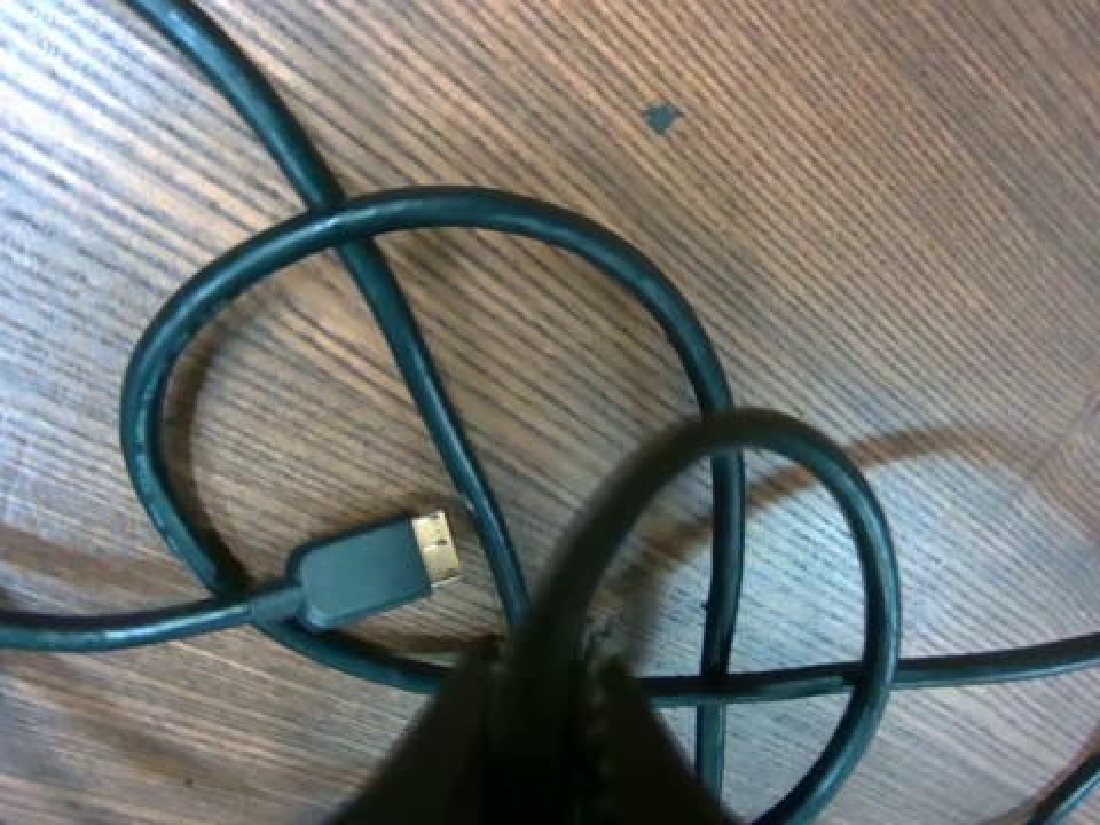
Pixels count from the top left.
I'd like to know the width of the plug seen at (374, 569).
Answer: 1.5 cm.
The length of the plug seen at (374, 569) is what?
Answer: 2.6 cm.
